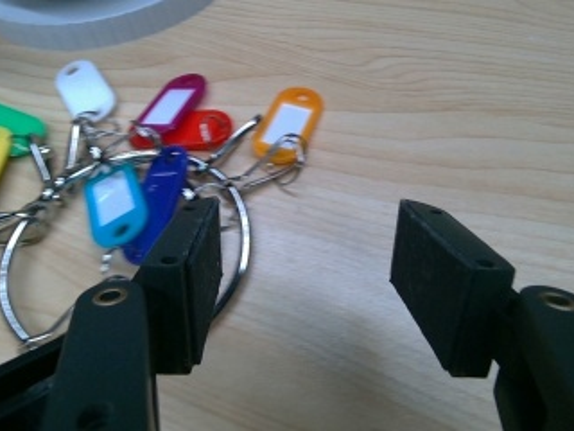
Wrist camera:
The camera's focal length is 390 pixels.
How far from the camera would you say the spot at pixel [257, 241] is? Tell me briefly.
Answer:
From where the picture was taken, the spot at pixel [257, 241] is about 14.5 centimeters away.
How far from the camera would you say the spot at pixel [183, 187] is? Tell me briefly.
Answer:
From where the picture was taken, the spot at pixel [183, 187] is about 14.8 centimeters away.
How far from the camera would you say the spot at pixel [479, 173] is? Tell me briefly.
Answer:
From where the picture was taken, the spot at pixel [479, 173] is about 15.8 centimeters away.
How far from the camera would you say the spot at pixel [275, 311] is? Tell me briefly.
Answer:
From where the picture was taken, the spot at pixel [275, 311] is about 13.2 centimeters away.
